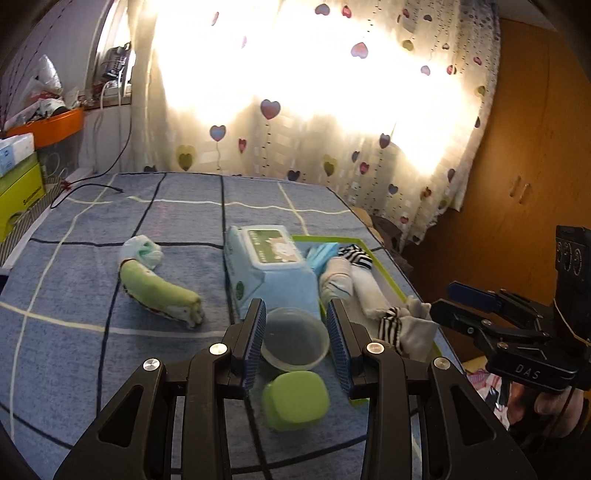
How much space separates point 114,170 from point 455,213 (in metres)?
1.341

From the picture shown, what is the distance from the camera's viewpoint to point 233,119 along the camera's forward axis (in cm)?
55.4

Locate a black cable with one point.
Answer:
(86, 178)

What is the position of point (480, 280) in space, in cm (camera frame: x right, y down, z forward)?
(82.6, 14.5, 74.4)

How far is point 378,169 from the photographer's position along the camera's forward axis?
85.5 centimetres

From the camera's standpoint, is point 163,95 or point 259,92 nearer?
point 163,95

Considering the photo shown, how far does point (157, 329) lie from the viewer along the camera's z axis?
8.66 inches

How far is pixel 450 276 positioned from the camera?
2.918 ft

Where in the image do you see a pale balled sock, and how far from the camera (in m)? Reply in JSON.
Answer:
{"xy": [142, 251], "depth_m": 0.248}

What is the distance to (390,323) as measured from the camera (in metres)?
0.283

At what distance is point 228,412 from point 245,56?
750 mm

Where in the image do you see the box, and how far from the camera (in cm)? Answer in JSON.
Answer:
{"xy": [392, 281], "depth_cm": 36.1}

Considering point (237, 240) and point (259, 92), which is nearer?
point (237, 240)

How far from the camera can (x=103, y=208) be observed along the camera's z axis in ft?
1.140

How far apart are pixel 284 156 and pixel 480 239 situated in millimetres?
890

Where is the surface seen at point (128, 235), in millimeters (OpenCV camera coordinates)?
(-284, -22, 316)

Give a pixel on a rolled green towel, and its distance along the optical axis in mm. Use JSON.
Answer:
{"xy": [159, 292], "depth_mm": 210}

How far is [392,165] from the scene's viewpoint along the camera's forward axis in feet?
2.824

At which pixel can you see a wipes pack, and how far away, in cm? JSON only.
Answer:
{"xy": [264, 259], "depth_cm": 26.2}

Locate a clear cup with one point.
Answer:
[296,342]

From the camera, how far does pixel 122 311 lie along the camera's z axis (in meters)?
0.217

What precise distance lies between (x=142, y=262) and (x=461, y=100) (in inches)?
44.99

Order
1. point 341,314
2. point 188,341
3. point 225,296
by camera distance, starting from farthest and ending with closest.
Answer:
point 225,296 → point 188,341 → point 341,314
